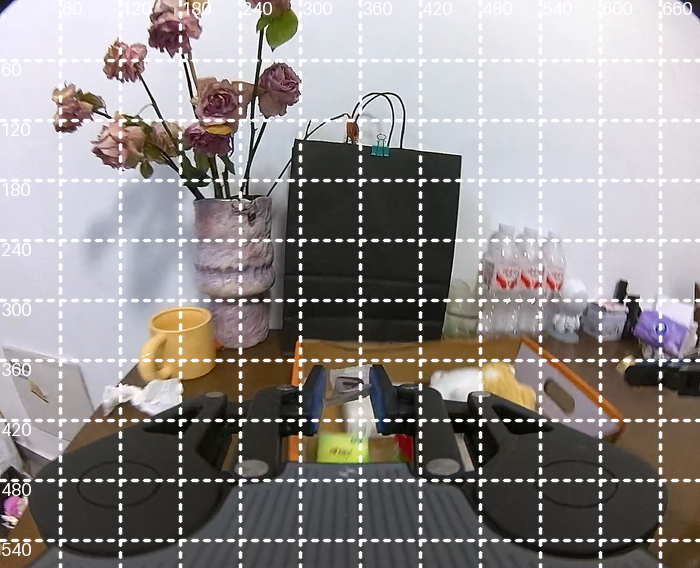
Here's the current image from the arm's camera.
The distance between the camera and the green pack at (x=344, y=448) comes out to 28.8 cm.
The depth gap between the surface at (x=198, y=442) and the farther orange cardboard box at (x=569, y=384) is 26.3 cm.
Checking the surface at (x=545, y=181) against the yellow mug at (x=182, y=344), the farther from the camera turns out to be the surface at (x=545, y=181).
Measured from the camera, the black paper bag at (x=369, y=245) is 47.7 cm away.
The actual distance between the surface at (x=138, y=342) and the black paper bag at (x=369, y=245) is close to 55.0 cm.
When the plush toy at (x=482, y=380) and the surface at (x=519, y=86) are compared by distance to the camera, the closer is the plush toy at (x=482, y=380).
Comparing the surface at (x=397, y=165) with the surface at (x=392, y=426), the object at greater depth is the surface at (x=397, y=165).
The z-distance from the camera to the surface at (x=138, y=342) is 61.4 cm.
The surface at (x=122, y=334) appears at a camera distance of 60.7 cm.
